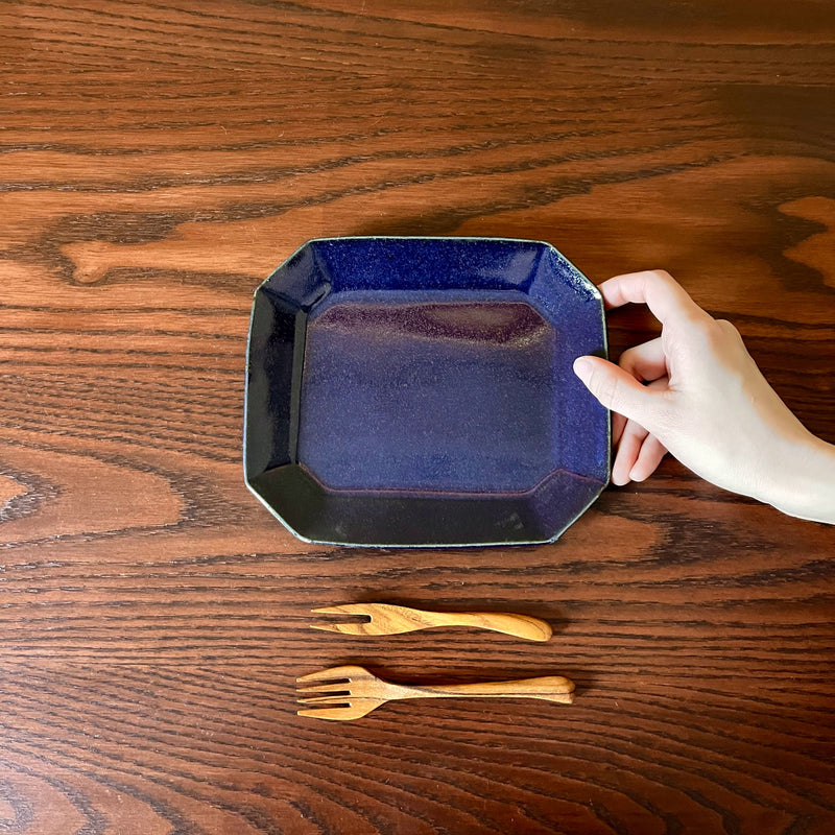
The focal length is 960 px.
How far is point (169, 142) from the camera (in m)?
0.593
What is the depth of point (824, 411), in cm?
57.3
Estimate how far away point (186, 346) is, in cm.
57.1
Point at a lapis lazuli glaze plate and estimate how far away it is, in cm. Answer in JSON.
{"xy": [426, 391], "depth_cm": 57.2}
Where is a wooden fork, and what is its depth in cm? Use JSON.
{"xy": [378, 691], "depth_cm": 53.9}
